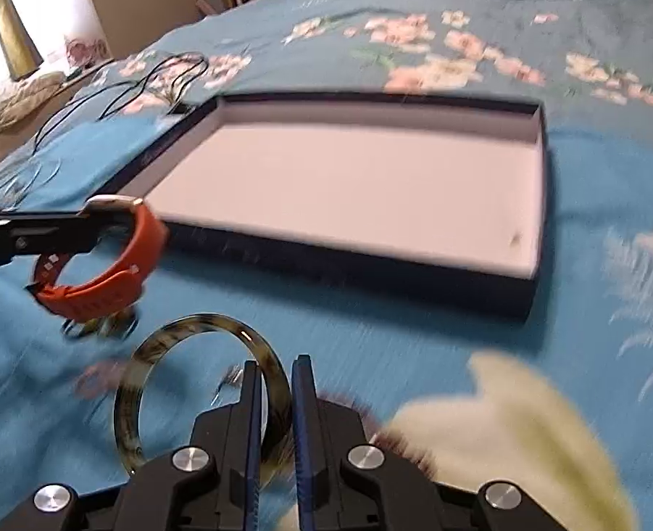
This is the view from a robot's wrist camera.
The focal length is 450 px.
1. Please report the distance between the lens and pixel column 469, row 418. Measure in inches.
6.5
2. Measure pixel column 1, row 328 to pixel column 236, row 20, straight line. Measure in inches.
49.3
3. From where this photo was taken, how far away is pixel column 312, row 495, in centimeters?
7.2
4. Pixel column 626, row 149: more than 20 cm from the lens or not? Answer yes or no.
yes
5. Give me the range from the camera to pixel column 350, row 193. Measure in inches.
11.5
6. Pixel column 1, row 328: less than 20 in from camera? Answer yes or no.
yes
